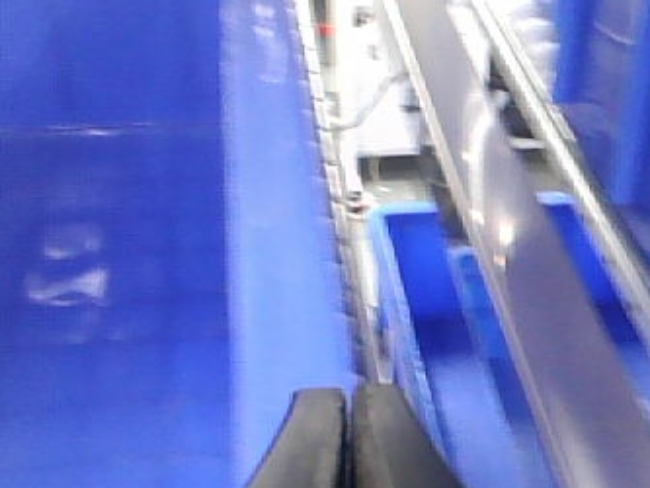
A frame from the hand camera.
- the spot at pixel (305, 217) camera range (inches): 7.3
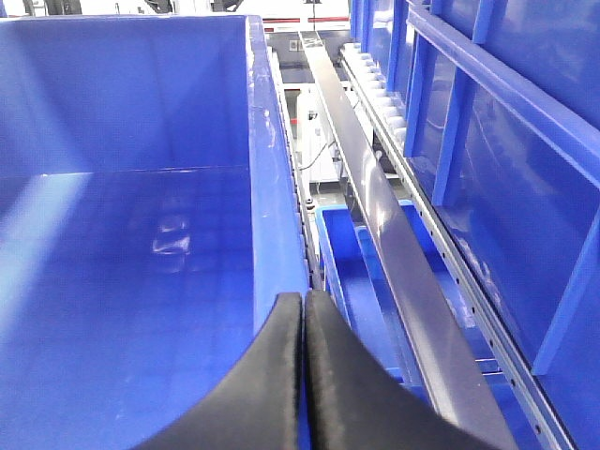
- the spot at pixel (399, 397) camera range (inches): 2.9
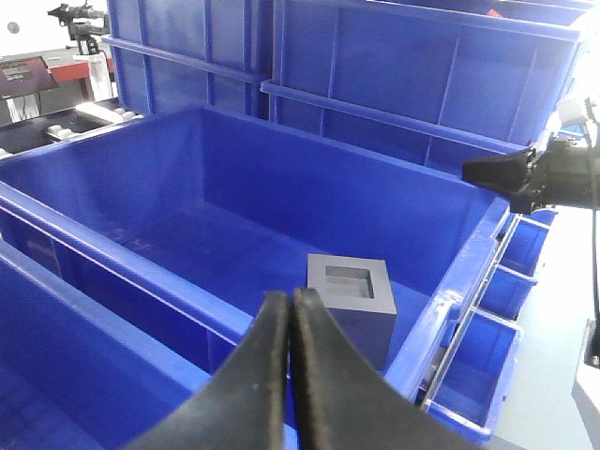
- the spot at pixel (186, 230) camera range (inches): 27.7
